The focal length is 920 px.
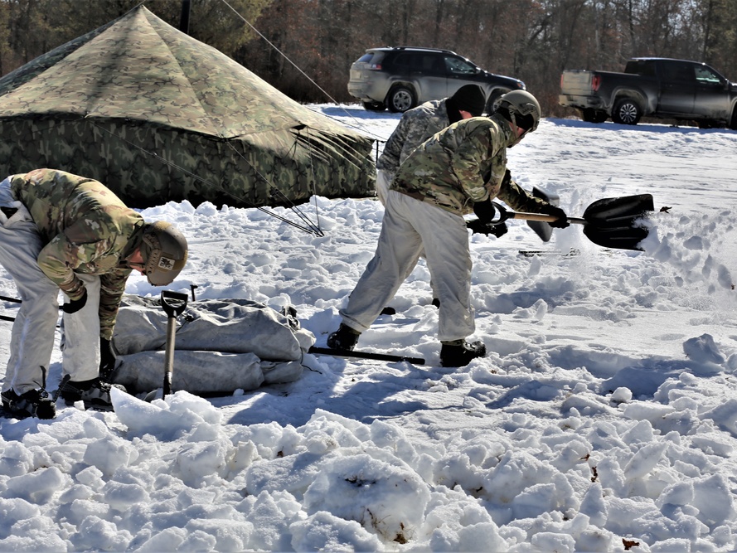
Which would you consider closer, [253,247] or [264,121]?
[253,247]

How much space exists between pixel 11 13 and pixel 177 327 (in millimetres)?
35898

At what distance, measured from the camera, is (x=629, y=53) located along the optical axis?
39630mm

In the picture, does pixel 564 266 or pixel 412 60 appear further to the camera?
pixel 412 60

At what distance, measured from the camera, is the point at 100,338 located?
15.6 feet

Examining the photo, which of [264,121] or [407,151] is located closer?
[407,151]

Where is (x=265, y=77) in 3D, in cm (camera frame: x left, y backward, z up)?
(318, -2832, 615)

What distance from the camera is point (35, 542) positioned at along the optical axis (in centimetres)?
322

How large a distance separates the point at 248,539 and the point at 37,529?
76 centimetres

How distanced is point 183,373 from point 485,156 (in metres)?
2.10

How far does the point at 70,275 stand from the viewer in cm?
415

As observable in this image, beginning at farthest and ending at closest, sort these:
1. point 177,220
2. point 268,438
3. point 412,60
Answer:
point 412,60 > point 177,220 > point 268,438

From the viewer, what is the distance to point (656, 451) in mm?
3884

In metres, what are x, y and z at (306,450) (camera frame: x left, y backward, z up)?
(0.26, -3.89, -0.74)

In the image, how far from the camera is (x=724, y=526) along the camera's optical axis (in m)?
3.48

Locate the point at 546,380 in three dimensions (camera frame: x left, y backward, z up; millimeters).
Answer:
(-1030, -5306, -599)

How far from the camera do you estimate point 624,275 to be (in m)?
7.60

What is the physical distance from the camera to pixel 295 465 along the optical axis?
12.3 ft

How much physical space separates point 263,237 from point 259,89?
2.67 meters

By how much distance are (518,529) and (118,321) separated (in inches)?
104

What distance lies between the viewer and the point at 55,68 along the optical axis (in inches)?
414

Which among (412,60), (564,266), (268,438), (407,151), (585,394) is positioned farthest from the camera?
(412,60)

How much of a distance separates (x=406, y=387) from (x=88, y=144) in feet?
19.8
